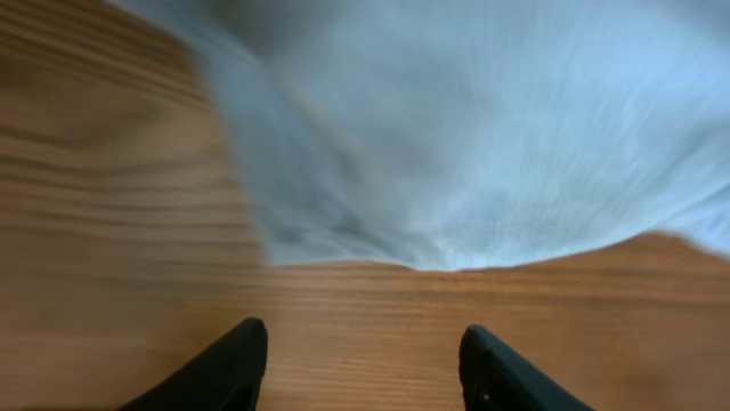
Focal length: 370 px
[request] Which way should you move, and how far in each direction, so you point directly at the fabric at (468, 133)?
Options: 4 centimetres right and 4 centimetres up | 4 centimetres right and 4 centimetres down | 4 centimetres left and 4 centimetres up | 4 centimetres left and 4 centimetres down
[reply] 4 centimetres right and 4 centimetres up
